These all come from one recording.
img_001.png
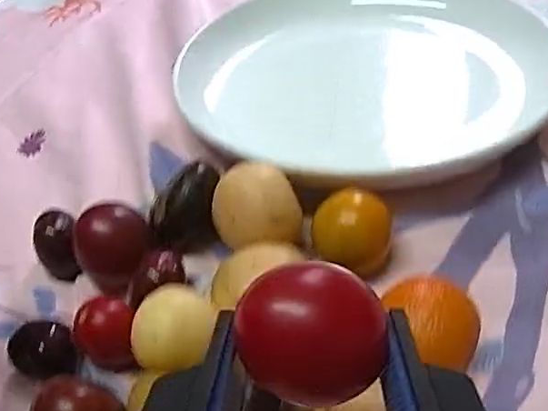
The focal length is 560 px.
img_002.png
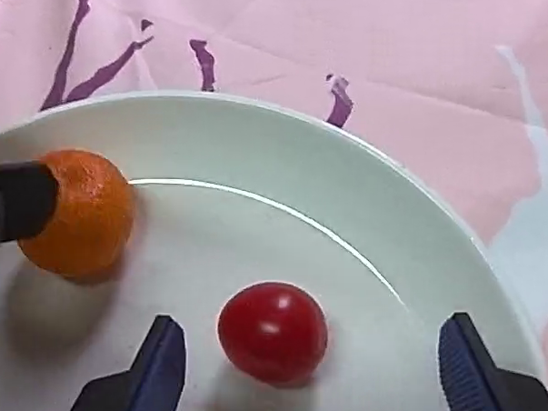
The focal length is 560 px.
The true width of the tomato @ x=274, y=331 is 3.2 centimetres.
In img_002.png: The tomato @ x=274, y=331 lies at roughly 15.2 centimetres from the camera.
